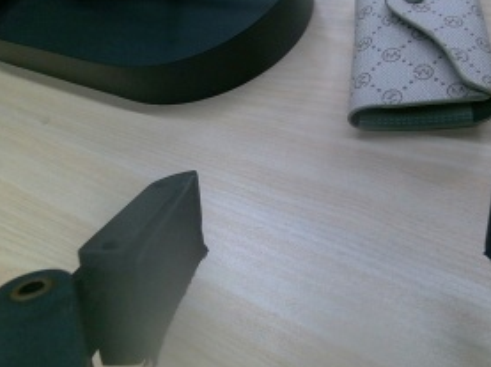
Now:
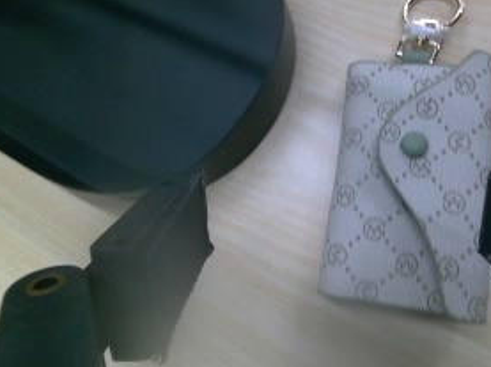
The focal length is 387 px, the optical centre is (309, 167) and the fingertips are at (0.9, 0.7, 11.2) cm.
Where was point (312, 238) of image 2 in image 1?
[339, 101]
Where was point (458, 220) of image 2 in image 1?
[459, 30]
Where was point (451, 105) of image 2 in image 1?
out of view
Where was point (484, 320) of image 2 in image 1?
out of view
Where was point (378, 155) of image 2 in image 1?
[387, 6]
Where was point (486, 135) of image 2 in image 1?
out of view
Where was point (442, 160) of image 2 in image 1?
[437, 2]
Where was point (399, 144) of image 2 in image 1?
out of view
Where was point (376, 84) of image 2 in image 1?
out of view
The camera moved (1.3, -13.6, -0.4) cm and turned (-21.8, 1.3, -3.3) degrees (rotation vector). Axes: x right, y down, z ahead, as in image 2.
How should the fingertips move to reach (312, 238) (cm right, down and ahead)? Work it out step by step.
In image 1: (339, 101)
Lens distortion: small
Corrected for the turn = (339, 101) rotated by (21.8, -1.3, 3.3) degrees = (343, -68)
Parallax in y = -68 - 238 = -306 px
Pixels from centre = -68 - 167 = -235 px
Depth = (focal length * move down - pixels from centre * move ahead) / parallax = (387 * (-13.6) - (-235) * (-0.4)) / (-306) = (-5263.2 - 94) / (-306) = -5357.2 / (-306) = 17.5 cm
Right of the camera = (x - centre x) * depth / focal length = (312 - 309) * 17.5 / 387 = 0.1 cm
Down from the camera = (y - centre y) * depth / focal length = (238 - 167) * 17.5 / 387 = 3.2 cm
Offset = (right, down, depth) - fingertips = (0.1, 3.2, 17.5) - (0.9, 0.7, 11.2) = (-0.8, 2.5, 6.3) cm
If I closed now, would that point be between the fingertips? no
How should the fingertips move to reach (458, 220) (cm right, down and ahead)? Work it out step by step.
In image 1: (459, 30)
Lens distortion: small
Corrected for the turn = (459, 30) rotated by (21.8, -1.3, 3.3) degrees = (499, -158)
Parallax in y = -158 - 220 = -378 px
Pixels from centre = -158 - 167 = -325 px
Depth = (focal length * move down - pixels from centre * move ahead) / parallax = (387 * (-13.6) - (-325) * (-0.4)) / (-378) = (-5263.2 - 130) / (-378) = -5393.2 / (-378) = 14.3 cm
Right of the camera = (x - centre x) * depth / focal length = (458 - 309) * 14.3 / 387 = 5.5 cm
Down from the camera = (y - centre y) * depth / focal length = (220 - 167) * 14.3 / 387 = 2.0 cm
Offset = (right, down, depth) - fingertips = (5.5, 2.0, 14.3) - (0.9, 0.7, 11.2) = (4.6, 1.3, 3.1) cm
If I closed now, would that point be between the fingertips? no
